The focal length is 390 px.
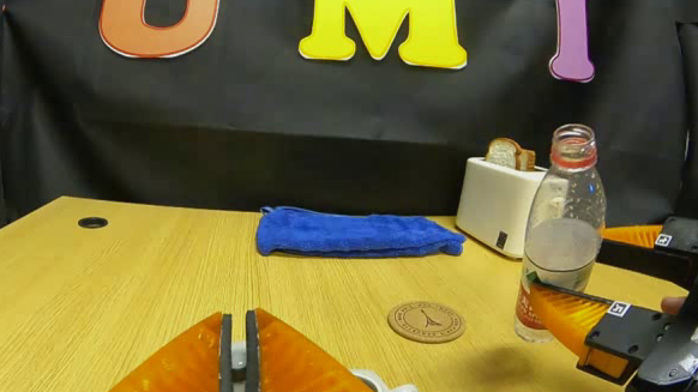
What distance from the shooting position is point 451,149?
75.1 centimetres

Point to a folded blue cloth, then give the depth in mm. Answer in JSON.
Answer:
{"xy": [353, 233], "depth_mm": 615}

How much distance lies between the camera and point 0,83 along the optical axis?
54.1cm

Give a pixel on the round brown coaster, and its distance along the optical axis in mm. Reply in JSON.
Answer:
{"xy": [425, 321], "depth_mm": 407}

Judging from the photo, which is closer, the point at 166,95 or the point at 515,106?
the point at 166,95

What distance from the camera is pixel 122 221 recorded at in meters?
0.583

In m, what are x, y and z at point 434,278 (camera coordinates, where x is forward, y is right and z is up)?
(0.529, 0.126, -0.132)

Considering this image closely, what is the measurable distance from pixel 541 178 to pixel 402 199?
0.978 ft

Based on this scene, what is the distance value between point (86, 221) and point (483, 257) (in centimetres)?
67.8

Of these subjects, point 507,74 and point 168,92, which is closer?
point 168,92

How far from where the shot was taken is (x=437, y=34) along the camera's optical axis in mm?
692

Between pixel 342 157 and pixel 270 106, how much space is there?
175 millimetres

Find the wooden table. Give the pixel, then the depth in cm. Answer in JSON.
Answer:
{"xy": [18, 319], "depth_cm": 25.3}

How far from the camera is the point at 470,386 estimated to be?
301 millimetres

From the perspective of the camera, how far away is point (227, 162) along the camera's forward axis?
70.1cm

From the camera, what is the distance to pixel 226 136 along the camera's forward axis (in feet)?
2.240

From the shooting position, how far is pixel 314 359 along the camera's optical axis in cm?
11.7

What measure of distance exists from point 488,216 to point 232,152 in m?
0.492

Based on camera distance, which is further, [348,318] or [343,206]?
[343,206]

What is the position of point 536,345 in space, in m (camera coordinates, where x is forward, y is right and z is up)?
(0.363, 0.221, -0.188)
